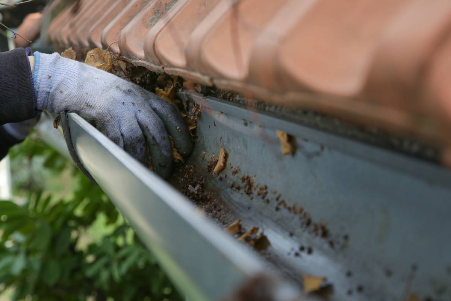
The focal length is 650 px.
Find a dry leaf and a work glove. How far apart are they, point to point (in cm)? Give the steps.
Dry leaf: at (99, 59), depth ≈ 76.3 cm
Work glove: at (112, 108), depth ≈ 69.4 cm
Gap across the image ≈ 6.8 cm
Depth gap = 76.3 - 69.4 = 6.9 cm
Total distance = sqrt(gap across the image^2 + depth gap^2) = sqrt(6.8^2 + 6.9^2) = 9.7 cm
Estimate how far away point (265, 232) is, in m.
0.53
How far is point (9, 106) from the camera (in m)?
0.72
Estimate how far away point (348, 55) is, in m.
0.44
